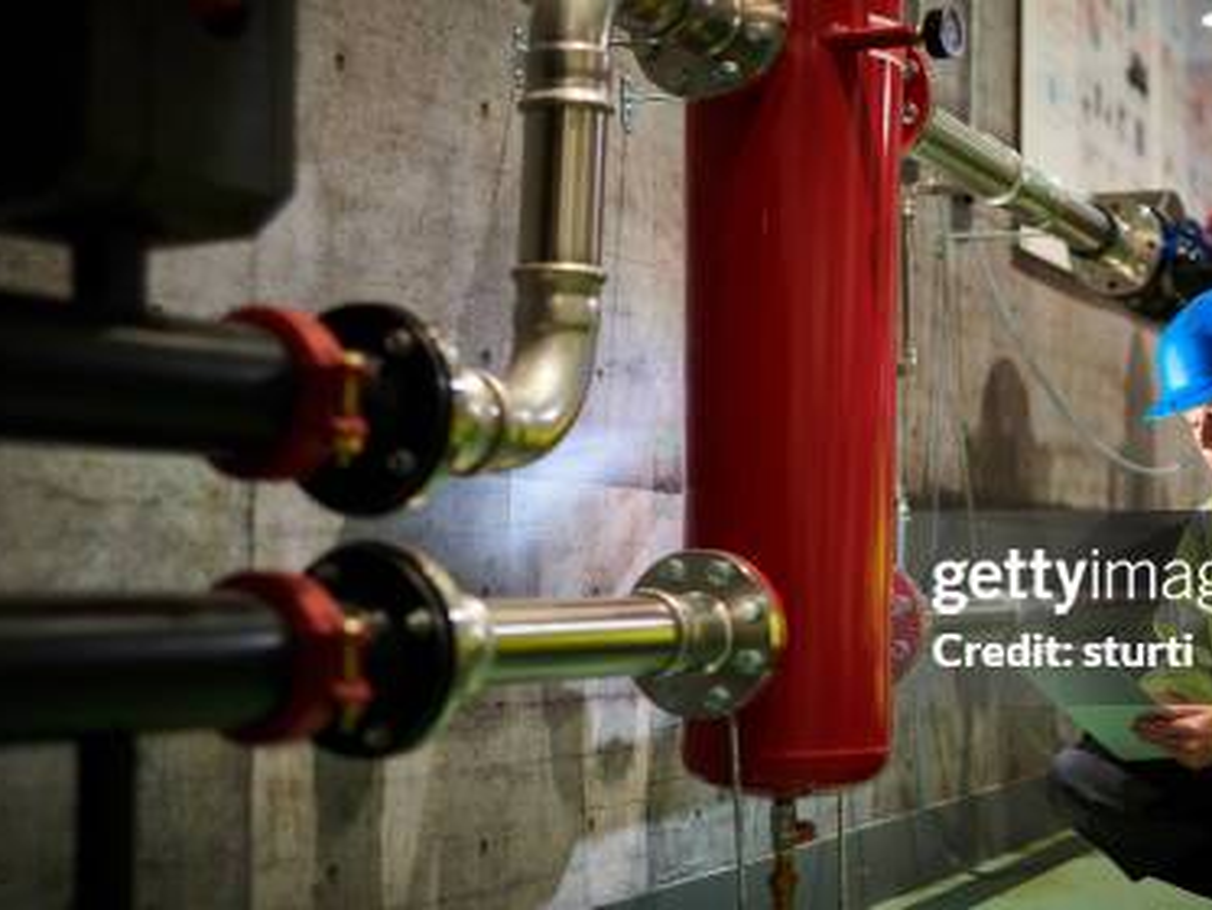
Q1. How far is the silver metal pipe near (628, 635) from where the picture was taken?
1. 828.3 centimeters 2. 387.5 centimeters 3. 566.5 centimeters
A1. 2

